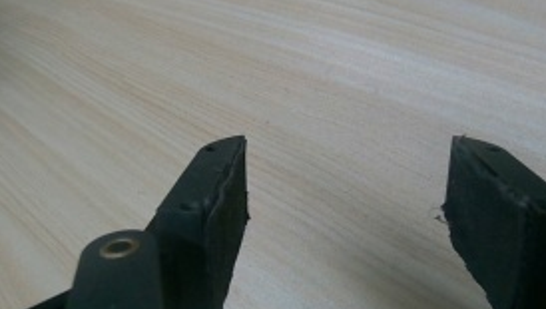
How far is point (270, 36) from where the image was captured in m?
0.189

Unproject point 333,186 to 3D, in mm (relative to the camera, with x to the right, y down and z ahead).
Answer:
(21, 11, 148)

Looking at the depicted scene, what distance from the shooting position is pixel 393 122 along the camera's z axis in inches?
5.83

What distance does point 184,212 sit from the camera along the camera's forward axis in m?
0.071

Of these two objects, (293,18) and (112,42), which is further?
(112,42)

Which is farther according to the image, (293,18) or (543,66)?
(293,18)

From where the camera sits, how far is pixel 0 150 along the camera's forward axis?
9.26 inches

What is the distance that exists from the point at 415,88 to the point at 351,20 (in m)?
0.043

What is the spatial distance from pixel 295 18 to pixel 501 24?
83 mm

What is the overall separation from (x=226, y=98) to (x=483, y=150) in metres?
0.120

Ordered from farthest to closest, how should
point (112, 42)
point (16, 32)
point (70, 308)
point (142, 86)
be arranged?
point (16, 32), point (112, 42), point (142, 86), point (70, 308)

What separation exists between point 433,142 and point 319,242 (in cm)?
5.0

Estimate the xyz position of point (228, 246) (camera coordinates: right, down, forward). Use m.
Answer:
(-0.008, 0.017, 0.083)

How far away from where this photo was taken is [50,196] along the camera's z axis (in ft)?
0.673

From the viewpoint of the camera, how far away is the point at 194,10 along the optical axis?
0.713 feet

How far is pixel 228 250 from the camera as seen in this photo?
0.083 meters

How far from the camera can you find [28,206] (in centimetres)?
20.8

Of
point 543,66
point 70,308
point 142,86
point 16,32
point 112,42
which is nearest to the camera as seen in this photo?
point 70,308

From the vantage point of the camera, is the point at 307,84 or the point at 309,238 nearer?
the point at 309,238

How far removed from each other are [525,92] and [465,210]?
68 mm

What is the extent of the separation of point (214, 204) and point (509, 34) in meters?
0.124

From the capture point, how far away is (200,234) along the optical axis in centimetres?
7.2

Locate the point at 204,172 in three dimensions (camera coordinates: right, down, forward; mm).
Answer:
(-13, 3, 85)
